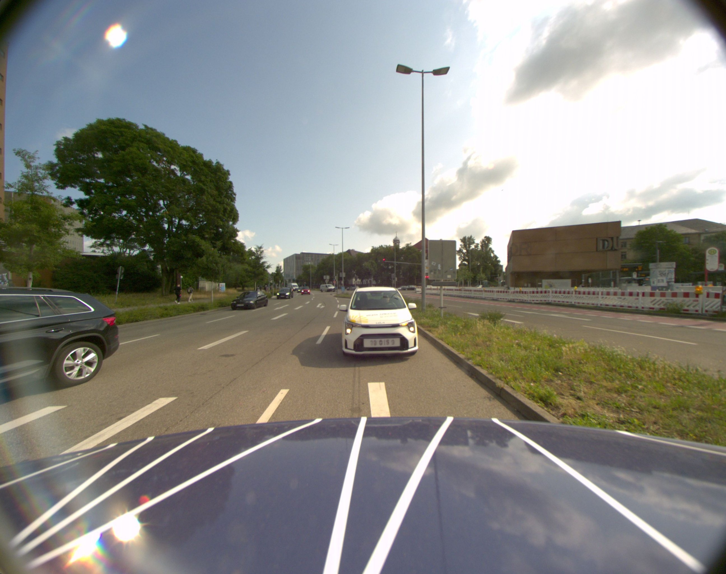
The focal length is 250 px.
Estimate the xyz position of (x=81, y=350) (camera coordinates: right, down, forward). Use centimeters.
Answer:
(-495, 106, 447)

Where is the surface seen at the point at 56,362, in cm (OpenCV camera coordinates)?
(-479, 113, 396)

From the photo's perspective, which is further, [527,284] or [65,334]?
[527,284]

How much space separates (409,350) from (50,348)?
220 inches

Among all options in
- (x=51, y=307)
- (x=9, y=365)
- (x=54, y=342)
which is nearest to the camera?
(x=9, y=365)

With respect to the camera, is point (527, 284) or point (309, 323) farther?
point (527, 284)

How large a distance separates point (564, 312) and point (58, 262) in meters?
22.8

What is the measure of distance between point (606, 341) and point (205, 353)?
11.3 m

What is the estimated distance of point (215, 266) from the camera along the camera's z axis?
65.4ft

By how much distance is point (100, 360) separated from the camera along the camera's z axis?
4692 millimetres

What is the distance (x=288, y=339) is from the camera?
8.24m

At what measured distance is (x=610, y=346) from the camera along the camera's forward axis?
6.84 meters

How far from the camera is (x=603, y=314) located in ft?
43.6

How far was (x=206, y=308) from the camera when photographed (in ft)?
59.0

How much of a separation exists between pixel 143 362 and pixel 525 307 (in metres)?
20.1

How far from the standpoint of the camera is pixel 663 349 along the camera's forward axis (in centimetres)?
649

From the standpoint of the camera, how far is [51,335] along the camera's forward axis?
396cm

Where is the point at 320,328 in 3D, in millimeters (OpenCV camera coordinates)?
(-1754, 1548, 10265)

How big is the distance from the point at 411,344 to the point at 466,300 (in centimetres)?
2412

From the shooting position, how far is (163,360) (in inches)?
245

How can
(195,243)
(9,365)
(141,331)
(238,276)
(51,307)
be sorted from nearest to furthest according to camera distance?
(9,365), (51,307), (141,331), (195,243), (238,276)

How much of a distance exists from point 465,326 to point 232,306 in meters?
16.4

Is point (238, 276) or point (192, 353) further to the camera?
point (238, 276)
